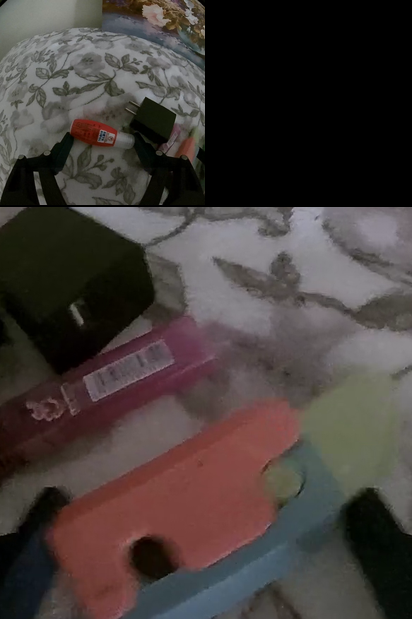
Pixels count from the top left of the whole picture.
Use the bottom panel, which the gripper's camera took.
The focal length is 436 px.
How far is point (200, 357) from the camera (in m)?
0.129
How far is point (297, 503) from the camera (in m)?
0.099
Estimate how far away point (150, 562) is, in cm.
9.7
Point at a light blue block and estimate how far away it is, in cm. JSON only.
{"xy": [232, 577], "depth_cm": 9.3}
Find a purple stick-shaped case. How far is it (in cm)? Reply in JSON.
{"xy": [91, 399], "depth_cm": 12.0}
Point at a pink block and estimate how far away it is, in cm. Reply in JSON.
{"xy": [190, 498], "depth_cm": 9.9}
